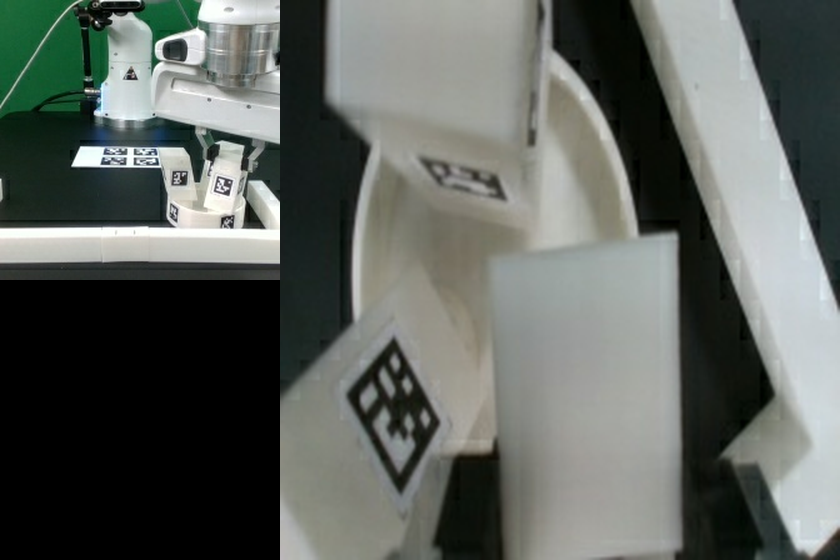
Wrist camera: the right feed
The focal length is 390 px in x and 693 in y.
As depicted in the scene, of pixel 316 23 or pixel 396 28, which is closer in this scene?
pixel 396 28

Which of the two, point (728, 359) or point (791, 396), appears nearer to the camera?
point (791, 396)

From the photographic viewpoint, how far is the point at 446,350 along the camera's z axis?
0.456ft

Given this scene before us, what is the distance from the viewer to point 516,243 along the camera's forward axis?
0.164 metres

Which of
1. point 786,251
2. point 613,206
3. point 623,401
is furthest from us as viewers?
point 613,206

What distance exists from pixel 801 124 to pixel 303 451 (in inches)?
6.78

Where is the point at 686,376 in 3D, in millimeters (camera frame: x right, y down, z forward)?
(51, 24, 165)

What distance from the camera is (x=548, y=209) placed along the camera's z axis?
0.524 ft

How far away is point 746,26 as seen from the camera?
0.151 metres

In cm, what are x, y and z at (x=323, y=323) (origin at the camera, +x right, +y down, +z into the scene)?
(-10.6, 1.2, 17.5)

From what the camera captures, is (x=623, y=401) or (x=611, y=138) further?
(x=611, y=138)

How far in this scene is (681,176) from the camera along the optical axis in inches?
6.20

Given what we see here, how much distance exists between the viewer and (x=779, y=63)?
15.2 cm

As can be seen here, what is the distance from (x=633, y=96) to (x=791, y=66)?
60 mm

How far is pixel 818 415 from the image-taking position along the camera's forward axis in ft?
0.439

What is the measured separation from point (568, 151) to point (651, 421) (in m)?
0.089

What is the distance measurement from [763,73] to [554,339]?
11.8 centimetres

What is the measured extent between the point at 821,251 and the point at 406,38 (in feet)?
0.510

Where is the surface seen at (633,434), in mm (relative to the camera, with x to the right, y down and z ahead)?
(14, 18, 81)

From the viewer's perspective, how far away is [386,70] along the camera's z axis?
9.1 centimetres

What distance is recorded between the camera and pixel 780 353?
132 millimetres

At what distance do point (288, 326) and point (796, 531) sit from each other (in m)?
0.210

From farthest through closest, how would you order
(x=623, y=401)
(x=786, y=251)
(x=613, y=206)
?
(x=613, y=206), (x=786, y=251), (x=623, y=401)
